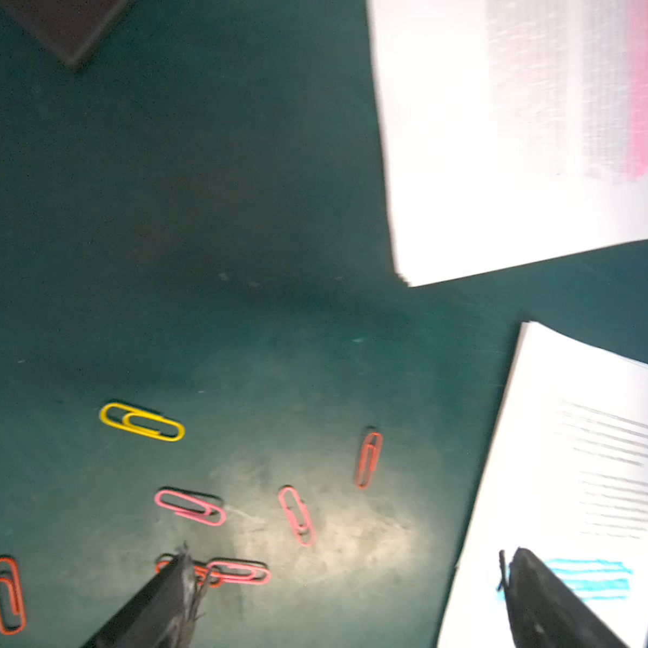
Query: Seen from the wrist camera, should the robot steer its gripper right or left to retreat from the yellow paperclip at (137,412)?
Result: right
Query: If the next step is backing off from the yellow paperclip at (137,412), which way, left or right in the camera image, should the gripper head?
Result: right
